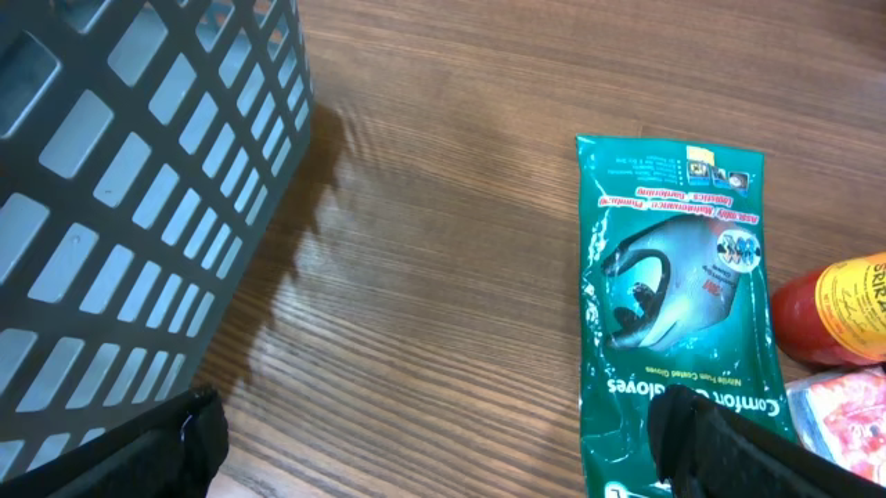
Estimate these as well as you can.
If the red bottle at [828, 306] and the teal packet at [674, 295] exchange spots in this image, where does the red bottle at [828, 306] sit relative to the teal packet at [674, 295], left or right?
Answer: left
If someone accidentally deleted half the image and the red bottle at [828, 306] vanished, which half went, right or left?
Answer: right
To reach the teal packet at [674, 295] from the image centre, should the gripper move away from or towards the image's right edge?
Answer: towards
